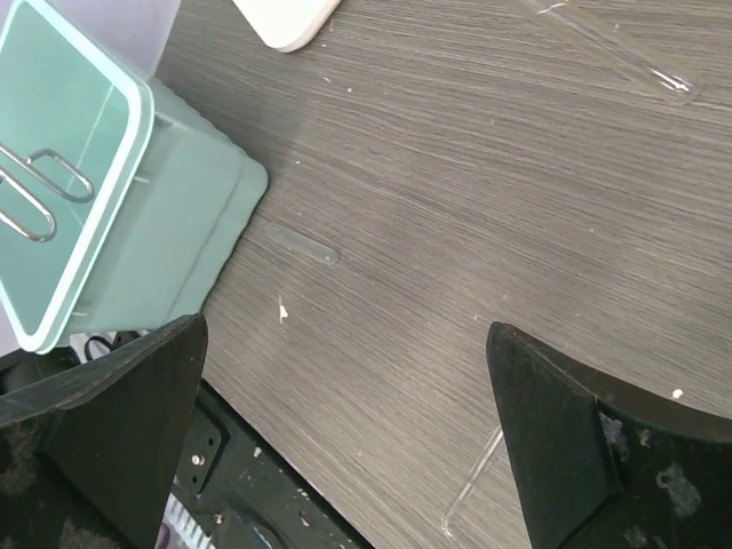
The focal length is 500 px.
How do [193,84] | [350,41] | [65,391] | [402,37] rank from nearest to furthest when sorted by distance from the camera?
[65,391] < [402,37] < [350,41] < [193,84]

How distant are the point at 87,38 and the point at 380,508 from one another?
396mm

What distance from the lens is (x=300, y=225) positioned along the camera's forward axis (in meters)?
0.411

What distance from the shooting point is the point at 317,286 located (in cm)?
39.3

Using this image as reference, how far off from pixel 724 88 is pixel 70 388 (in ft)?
1.037

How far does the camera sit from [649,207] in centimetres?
27.1

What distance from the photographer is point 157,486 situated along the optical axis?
4.49 inches

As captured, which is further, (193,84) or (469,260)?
(193,84)

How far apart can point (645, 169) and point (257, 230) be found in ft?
0.984

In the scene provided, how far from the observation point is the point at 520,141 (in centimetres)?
31.5

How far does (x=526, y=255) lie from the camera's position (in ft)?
0.998

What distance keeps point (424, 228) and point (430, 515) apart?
190 millimetres

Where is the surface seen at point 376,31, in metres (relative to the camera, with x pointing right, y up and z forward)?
(0.008, 0.191, 0.389)

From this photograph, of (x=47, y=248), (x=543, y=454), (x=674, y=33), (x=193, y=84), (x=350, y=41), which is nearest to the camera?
(x=543, y=454)

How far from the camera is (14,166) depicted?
48.7cm

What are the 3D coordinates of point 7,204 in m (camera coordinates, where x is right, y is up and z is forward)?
(-0.366, 0.072, 0.490)

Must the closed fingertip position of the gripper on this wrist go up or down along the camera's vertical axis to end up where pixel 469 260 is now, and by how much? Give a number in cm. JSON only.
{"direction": "up", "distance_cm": 2.7}

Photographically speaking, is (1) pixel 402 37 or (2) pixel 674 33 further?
(1) pixel 402 37

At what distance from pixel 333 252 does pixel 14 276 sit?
0.904 feet

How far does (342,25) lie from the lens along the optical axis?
0.410 metres

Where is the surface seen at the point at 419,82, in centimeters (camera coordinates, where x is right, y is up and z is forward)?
(3.9, 14.0, 36.2)

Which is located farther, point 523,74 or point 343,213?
point 343,213

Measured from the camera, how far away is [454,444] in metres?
0.316

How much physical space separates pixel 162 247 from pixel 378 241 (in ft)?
0.544

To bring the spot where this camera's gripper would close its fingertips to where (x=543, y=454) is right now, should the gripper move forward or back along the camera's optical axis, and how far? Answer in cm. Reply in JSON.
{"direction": "back", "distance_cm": 4.2}

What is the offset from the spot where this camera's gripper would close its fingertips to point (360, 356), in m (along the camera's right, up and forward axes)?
(0.003, -0.043, 0.213)

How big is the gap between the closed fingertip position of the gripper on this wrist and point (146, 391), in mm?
59
